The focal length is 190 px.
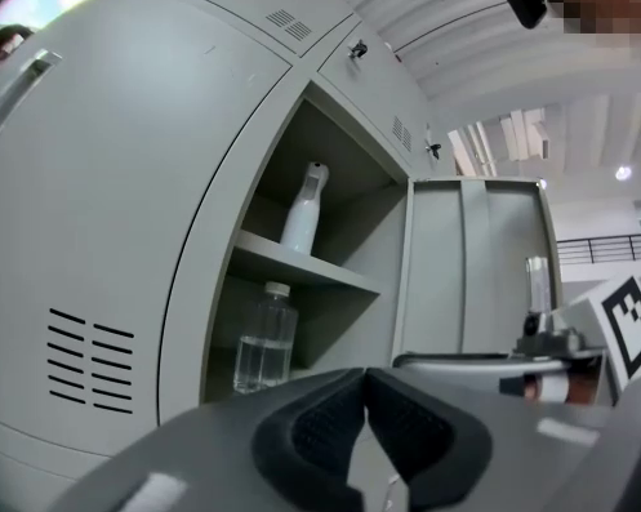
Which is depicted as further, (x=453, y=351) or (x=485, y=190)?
(x=485, y=190)

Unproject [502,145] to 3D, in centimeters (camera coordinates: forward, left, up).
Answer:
(276.9, -371.0, 252.6)

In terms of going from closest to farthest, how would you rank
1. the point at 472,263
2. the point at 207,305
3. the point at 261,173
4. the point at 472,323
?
1. the point at 207,305
2. the point at 261,173
3. the point at 472,323
4. the point at 472,263

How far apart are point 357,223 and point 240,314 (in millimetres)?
392

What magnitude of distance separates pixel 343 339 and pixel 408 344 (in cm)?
14.4

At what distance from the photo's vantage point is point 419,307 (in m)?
0.267

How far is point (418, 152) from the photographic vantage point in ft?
1.276

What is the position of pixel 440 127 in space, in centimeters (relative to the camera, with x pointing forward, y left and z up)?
(55.3, -40.7, 48.1)

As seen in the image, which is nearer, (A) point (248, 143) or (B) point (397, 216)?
(A) point (248, 143)

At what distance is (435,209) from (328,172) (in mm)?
215

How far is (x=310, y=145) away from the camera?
333mm

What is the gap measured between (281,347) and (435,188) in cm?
39.0

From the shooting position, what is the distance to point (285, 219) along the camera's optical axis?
2.034 feet

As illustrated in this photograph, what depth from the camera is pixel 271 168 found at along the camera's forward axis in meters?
0.421

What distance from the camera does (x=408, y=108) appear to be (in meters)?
0.393

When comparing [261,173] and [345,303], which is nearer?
[261,173]

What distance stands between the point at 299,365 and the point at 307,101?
532 millimetres

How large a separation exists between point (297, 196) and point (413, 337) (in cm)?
30.4

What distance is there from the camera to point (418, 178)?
331mm

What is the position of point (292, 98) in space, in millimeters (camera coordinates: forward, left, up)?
(196, 39, 180)

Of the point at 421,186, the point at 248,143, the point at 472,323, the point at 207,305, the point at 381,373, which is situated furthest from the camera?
the point at 421,186

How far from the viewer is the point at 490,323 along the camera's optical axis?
193 millimetres

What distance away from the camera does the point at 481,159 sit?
3162 mm
